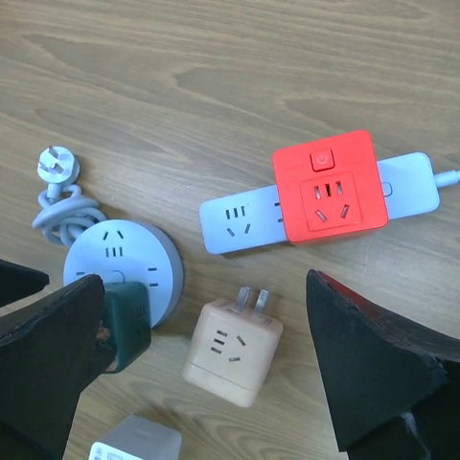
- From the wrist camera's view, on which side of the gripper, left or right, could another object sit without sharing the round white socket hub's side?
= right
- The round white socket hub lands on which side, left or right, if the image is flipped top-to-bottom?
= left
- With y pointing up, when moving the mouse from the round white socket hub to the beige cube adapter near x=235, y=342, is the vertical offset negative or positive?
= negative
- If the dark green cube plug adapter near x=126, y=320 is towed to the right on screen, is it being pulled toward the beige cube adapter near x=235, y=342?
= yes
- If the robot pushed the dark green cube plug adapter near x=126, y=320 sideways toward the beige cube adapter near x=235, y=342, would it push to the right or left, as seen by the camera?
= right
